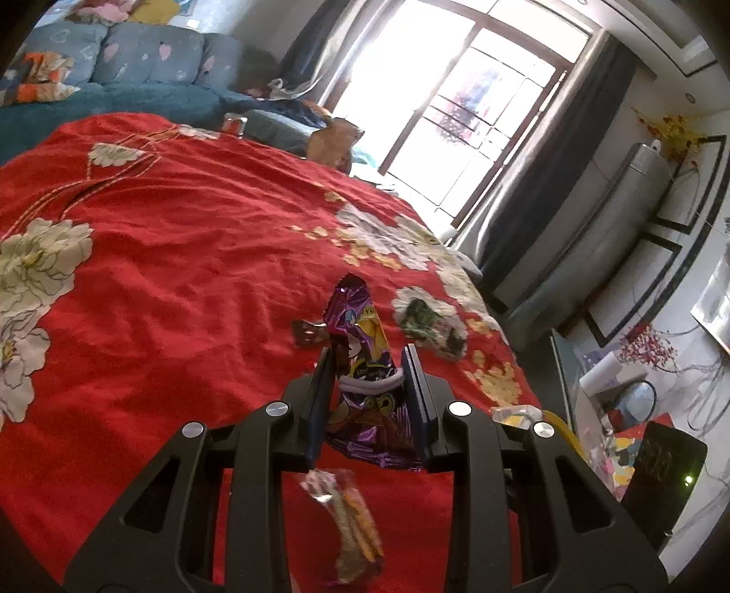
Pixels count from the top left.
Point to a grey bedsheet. The camera can't see the grey bedsheet from here.
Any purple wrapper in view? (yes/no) yes
